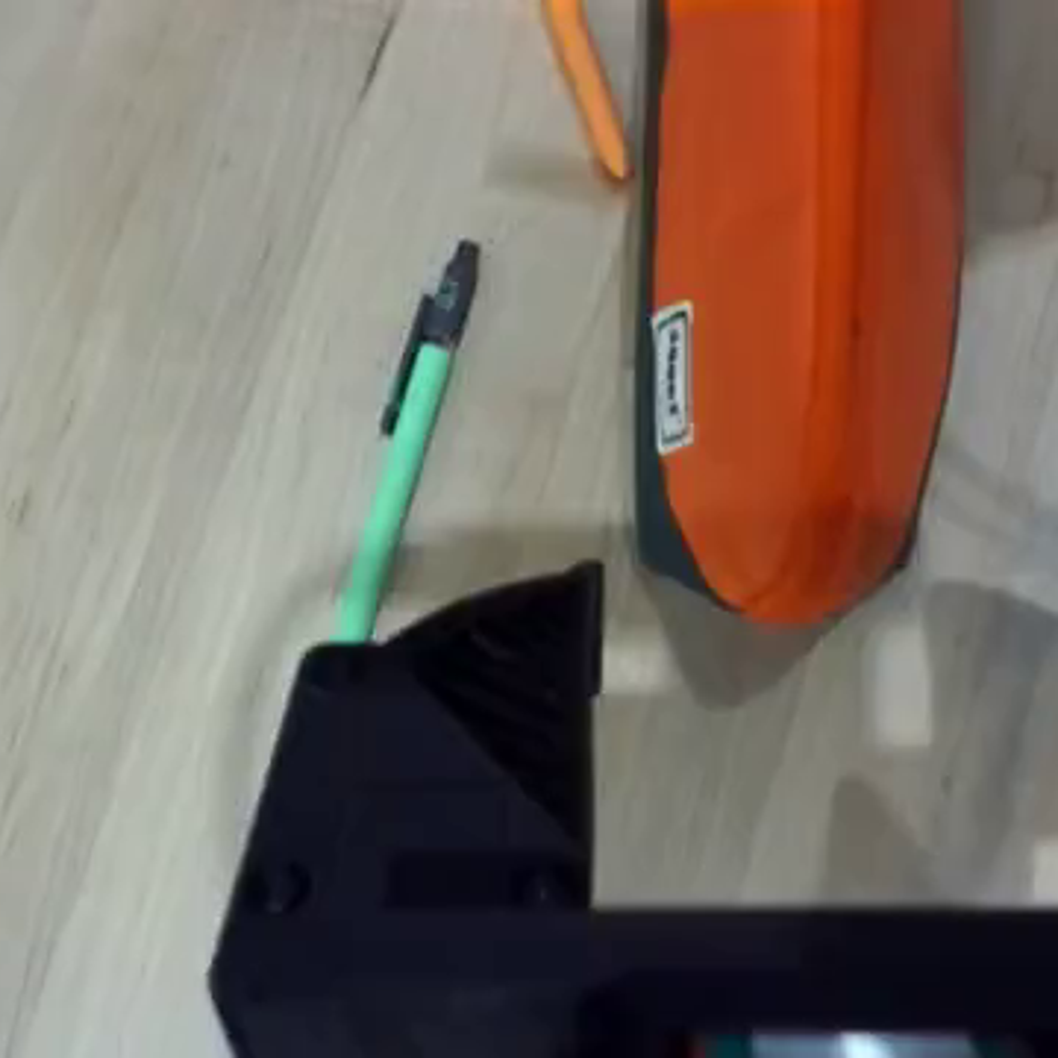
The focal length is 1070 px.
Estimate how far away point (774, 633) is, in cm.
31.3
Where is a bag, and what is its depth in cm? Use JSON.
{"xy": [803, 295], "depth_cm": 23.0}
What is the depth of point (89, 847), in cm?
31.0
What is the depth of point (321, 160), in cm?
33.2
